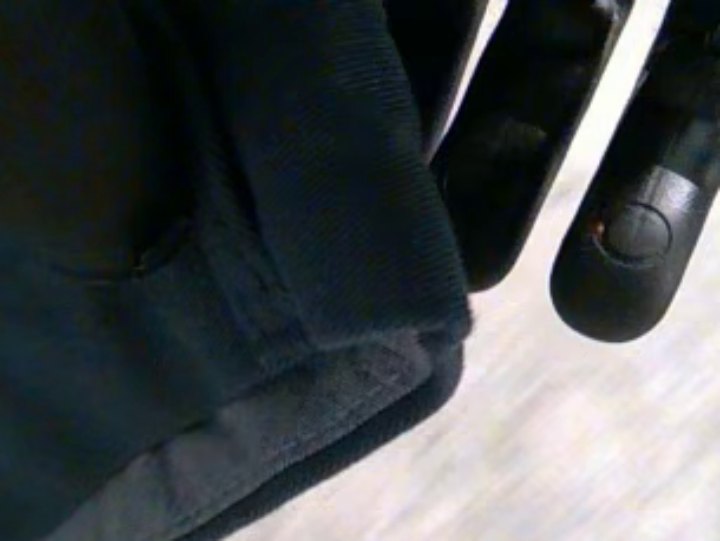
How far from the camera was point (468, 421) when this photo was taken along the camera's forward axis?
22.59 inches

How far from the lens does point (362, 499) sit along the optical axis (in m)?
0.54

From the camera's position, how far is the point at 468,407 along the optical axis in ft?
1.90

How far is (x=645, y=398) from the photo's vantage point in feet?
2.01

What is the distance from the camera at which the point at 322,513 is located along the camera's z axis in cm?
52.6
